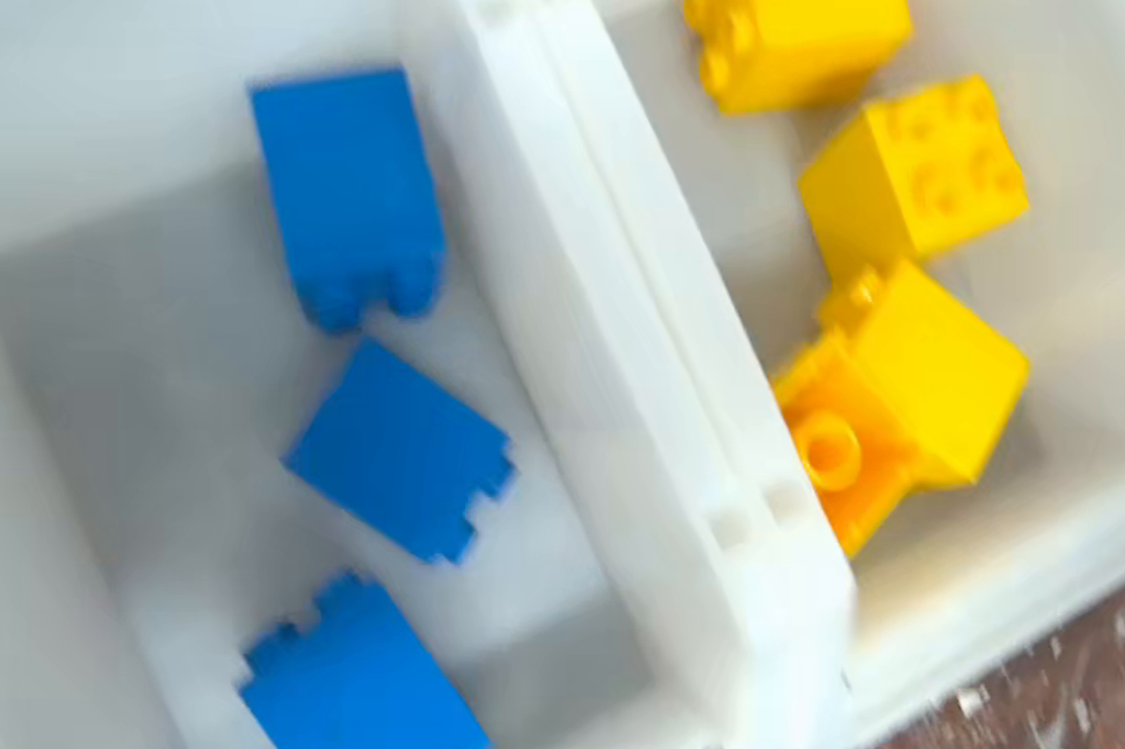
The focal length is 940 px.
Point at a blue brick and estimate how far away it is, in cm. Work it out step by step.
Position in the image: (336, 129)
Endpoints: (277, 215), (432, 179)
Size in the image = √((432 - 277)² + (215 - 179)²) = 159 px
True size ≈ 3.1 cm
Depth = focal length · true size / size in the image = 940 · 3.1 / 159 = 18.3 cm
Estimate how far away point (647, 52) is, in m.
0.240
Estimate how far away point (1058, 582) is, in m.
0.208
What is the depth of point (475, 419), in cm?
20.5
